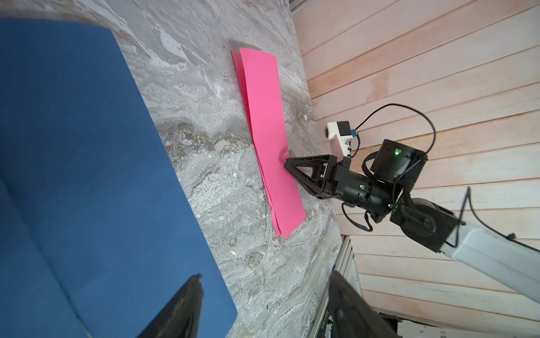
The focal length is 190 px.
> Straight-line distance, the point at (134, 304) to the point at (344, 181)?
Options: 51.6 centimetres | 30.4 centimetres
30.4 centimetres
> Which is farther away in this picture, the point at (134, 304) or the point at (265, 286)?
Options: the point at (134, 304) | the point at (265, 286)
the point at (265, 286)
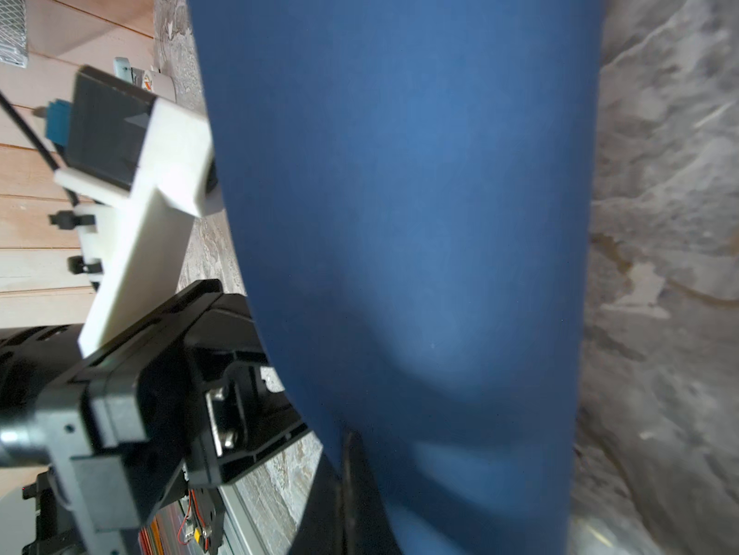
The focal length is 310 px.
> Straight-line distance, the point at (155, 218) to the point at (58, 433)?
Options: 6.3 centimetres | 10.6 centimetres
6.3 centimetres
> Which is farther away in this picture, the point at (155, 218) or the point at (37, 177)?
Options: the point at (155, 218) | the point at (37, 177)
the point at (37, 177)
